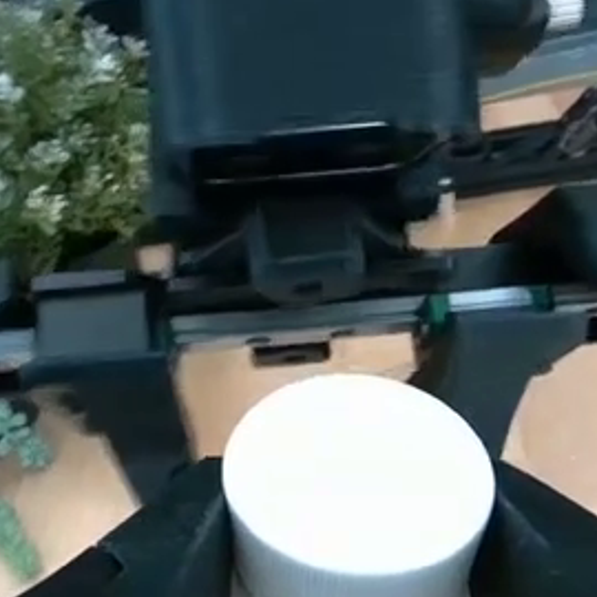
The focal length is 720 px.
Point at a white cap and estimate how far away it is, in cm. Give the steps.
Position in the image: (359, 472)
Endpoints: (233, 516), (487, 516)
Size in the image = 487 − 233 = 254 px
True size ≈ 3.1 cm
Depth = focal length × true size ÷ size in the image = 720 × 3.1 ÷ 254 = 8.8 cm
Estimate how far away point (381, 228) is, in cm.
15.4
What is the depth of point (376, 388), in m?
0.105
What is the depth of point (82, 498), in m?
0.397
